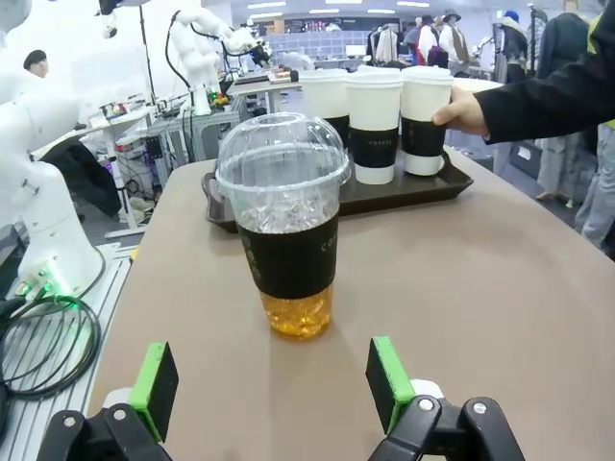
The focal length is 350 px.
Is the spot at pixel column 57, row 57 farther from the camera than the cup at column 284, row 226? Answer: yes
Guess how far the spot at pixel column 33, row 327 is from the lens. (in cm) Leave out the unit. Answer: 50.1
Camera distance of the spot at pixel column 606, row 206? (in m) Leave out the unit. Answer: 1.480
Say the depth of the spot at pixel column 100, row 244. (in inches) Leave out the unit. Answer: 86.8
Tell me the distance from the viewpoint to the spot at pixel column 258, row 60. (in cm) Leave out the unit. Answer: 217.7
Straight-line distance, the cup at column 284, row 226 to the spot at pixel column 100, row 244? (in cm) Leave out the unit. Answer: 247.6
